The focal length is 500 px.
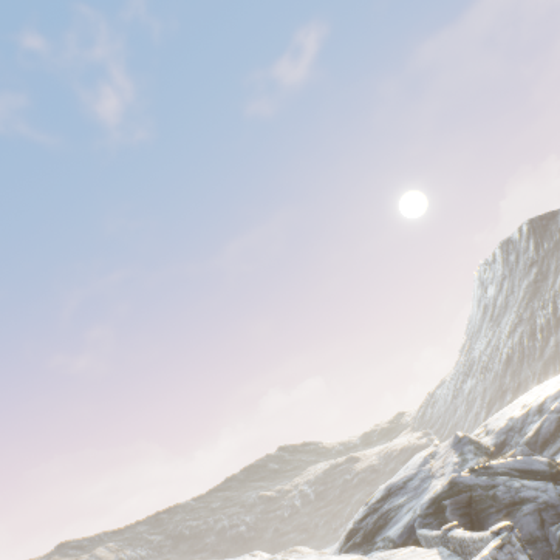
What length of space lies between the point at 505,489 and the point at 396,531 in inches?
290

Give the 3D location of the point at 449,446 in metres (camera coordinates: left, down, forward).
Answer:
(-11.21, 11.46, 33.08)

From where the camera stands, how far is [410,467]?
114ft

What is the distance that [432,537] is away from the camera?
2291 cm

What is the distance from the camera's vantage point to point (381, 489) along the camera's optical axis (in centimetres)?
3507

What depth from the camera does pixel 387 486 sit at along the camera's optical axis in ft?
110

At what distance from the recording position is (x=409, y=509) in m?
29.6

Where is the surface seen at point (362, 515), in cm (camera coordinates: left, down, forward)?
(-572, 1690, 3374)

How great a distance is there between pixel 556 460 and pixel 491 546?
15.1 meters

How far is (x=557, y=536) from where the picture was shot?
2101 centimetres

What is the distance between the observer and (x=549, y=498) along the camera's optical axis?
73.2 feet

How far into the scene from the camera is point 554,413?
33.0m

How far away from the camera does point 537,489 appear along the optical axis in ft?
75.9

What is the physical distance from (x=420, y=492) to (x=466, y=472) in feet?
18.8

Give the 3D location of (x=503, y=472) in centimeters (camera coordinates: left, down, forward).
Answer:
(-1123, 1002, 2511)
